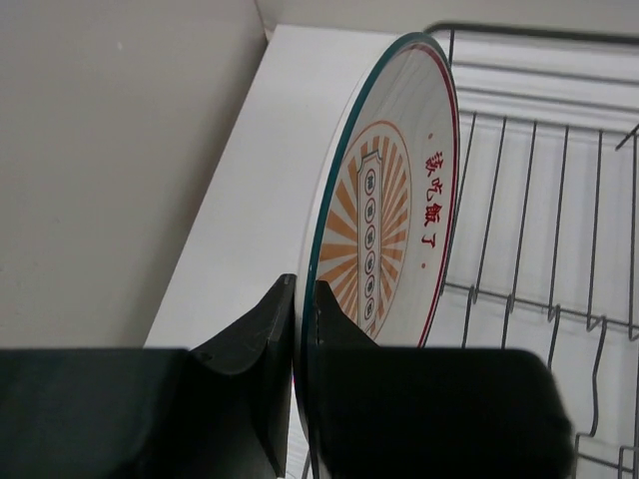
Q: distance between the point at column 45, row 30 and the point at column 546, row 99, in millimetres? Just the number. Answer: 466
Q: distance between the point at column 480, row 92 and the point at column 522, row 68, in millimetres? Just the number. Answer: 59
Q: distance between the point at column 117, row 115 and the point at column 140, row 401, in millimetres? Just the number. Answer: 367
How far into the scene is the point at column 578, row 220, counting from the camera, in millimetres? Just the number. Answer: 377
Which has the lower depth value, the point at column 45, row 30 or the point at column 480, row 92? Answer: point at column 45, row 30
The point at column 522, row 68 nearer to the lens than the point at column 117, row 115? Answer: No.
